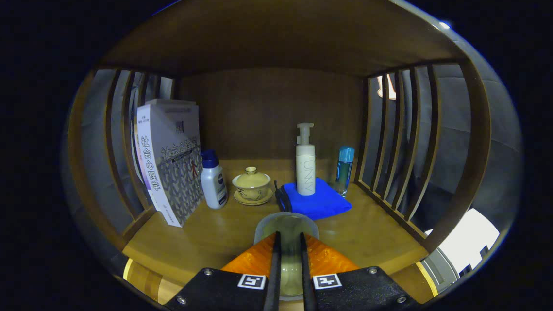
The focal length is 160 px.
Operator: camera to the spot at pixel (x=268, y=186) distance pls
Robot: roughly 32.4 centimeters
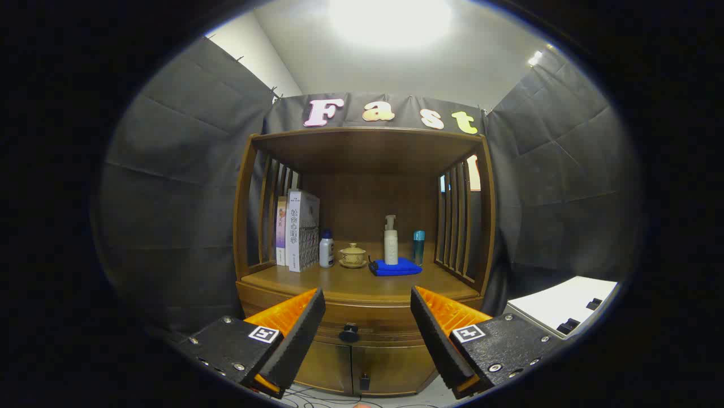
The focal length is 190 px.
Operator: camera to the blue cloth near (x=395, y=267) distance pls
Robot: roughly 49.5 centimeters
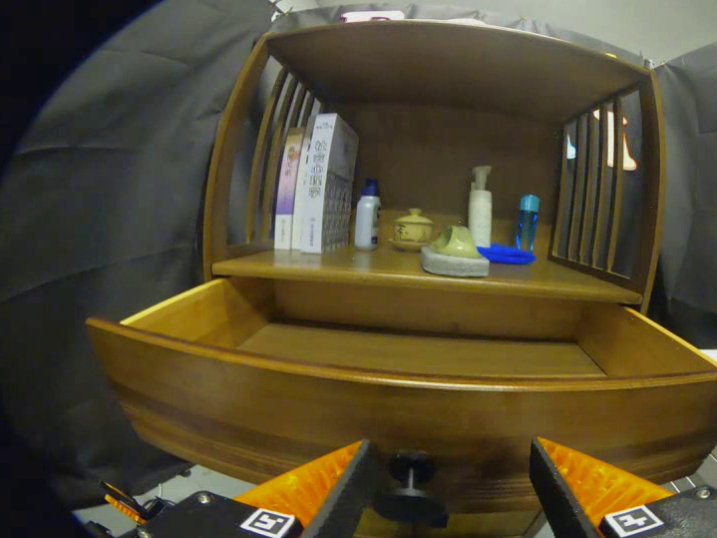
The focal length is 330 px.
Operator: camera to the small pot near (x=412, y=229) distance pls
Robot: roughly 54.3 centimeters
